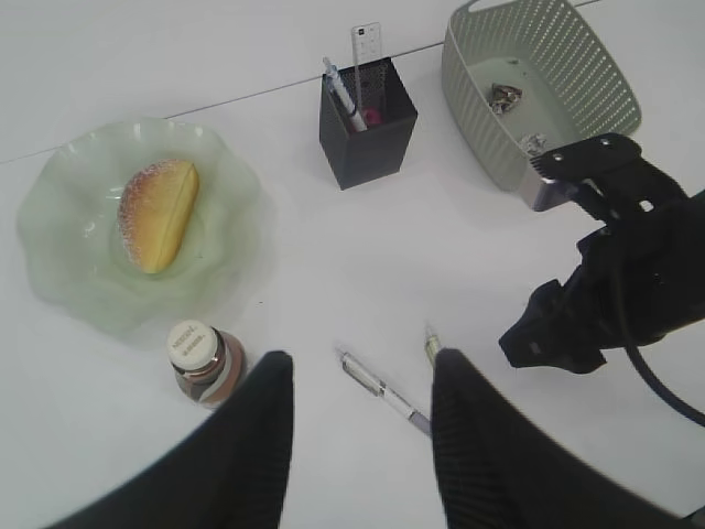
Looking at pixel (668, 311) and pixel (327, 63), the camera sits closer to pixel (668, 311).
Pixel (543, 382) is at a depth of 53 centimetres.
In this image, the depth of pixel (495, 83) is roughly 67 centimetres.
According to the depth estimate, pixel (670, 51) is 71 centimetres from the camera.
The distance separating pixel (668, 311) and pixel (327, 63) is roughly 36 centimetres.
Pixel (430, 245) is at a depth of 58 centimetres.
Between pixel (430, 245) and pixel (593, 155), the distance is 25 centimetres.
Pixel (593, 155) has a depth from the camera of 34 centimetres.
